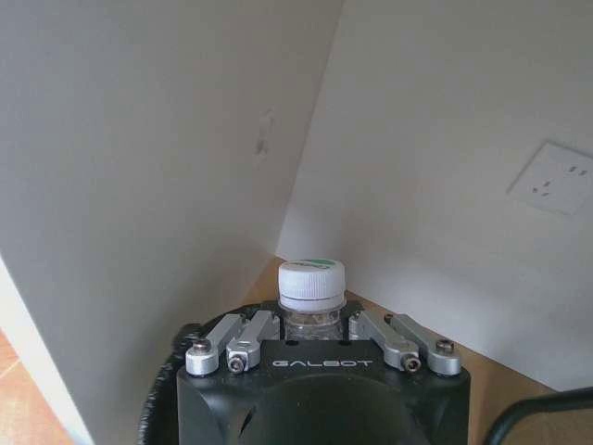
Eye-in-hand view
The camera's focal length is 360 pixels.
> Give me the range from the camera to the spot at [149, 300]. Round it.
32 cm
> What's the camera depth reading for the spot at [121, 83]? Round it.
18 cm
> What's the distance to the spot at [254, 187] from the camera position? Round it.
46 cm
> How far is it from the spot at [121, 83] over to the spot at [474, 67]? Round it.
45 cm
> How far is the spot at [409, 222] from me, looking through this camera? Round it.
63 cm
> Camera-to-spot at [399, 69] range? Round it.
50 cm
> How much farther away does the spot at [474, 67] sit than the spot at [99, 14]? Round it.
31 cm
